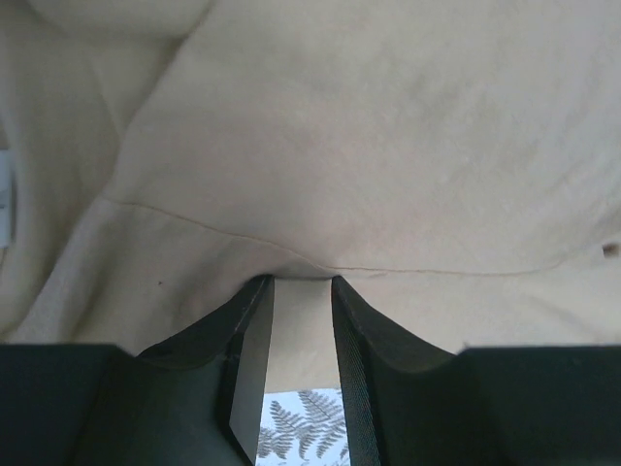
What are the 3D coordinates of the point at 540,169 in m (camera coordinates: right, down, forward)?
(0.099, -0.028, 0.157)

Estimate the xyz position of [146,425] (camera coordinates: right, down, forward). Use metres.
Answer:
(-0.017, 0.021, 0.042)

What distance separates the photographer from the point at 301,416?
0.704 ft

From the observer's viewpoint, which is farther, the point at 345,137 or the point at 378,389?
the point at 345,137

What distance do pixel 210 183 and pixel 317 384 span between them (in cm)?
12.5

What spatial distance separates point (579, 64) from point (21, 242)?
209 millimetres

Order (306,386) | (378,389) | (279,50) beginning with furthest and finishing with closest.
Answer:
(306,386)
(279,50)
(378,389)

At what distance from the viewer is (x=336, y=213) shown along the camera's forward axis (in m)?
0.144

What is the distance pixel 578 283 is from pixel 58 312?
0.237 metres

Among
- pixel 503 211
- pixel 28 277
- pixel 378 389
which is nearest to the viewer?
pixel 378 389

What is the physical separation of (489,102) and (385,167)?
0.045 meters

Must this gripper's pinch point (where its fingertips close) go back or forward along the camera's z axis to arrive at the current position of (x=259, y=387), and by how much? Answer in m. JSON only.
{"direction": "back", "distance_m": 0.038}

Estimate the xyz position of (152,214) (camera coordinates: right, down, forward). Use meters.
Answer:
(-0.053, -0.008, 0.134)

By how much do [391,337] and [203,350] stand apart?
0.133 feet

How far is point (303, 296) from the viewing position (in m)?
0.165

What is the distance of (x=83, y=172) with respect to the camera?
4.90 inches

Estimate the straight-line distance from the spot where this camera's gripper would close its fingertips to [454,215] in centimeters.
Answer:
6.9

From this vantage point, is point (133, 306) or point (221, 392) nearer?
point (221, 392)

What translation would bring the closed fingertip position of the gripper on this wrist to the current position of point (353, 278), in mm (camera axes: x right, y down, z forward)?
(23, 0, 13)

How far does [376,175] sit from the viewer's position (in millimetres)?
141

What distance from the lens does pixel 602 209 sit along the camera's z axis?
0.168 metres

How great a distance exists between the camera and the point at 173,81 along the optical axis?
0.115m

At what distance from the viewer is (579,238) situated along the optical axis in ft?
0.581

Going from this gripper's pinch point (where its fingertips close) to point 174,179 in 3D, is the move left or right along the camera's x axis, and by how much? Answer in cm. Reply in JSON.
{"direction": "left", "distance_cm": 4.3}

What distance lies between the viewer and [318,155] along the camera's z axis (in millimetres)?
134

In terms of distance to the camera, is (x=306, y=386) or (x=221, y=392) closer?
(x=221, y=392)

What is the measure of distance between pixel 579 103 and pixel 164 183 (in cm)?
16.0
